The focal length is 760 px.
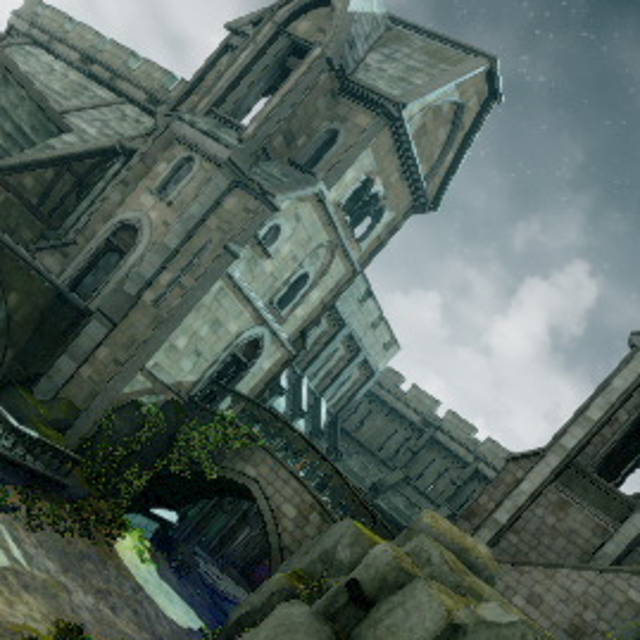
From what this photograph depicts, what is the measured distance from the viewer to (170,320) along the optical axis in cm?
2703

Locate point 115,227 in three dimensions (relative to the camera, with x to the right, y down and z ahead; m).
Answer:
(-8.09, -3.49, 30.03)

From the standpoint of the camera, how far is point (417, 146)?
3315cm

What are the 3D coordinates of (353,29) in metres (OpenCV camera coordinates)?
(0.97, -10.60, 31.62)

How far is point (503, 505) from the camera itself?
26794mm

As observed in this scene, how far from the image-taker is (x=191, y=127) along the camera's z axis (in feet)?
101

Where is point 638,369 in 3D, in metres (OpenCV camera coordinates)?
(10.72, 1.94, 27.75)

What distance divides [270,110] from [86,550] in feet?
56.7

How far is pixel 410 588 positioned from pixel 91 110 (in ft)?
99.3

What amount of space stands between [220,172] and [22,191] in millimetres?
9263

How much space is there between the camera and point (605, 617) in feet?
73.9

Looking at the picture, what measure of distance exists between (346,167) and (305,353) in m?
12.4

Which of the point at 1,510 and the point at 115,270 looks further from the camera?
the point at 115,270

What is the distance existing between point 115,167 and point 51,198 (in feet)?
10.2

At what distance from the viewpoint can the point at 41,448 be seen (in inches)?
915

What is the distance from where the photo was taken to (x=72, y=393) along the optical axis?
27617mm

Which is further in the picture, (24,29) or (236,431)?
(24,29)

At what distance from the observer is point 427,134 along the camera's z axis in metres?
33.2

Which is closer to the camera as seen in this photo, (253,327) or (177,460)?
(177,460)

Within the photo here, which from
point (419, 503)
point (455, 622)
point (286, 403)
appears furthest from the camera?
point (419, 503)

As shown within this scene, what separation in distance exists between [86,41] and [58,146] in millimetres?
10894

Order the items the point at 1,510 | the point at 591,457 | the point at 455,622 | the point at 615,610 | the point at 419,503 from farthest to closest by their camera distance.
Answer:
the point at 419,503 > the point at 591,457 > the point at 615,610 > the point at 1,510 > the point at 455,622

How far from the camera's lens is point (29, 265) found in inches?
960
